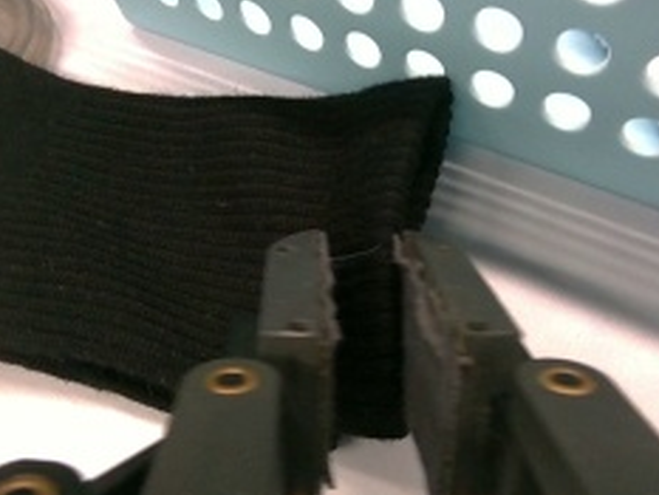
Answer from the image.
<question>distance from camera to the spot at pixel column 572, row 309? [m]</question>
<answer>0.124 m</answer>
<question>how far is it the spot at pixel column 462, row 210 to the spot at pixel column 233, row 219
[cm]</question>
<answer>5.1 cm</answer>
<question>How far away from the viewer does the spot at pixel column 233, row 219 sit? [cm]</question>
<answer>12.2 cm</answer>
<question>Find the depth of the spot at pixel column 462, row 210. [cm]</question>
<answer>13.8 cm</answer>
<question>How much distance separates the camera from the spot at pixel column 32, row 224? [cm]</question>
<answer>13.2 cm</answer>
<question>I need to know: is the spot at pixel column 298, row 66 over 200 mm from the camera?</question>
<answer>no</answer>
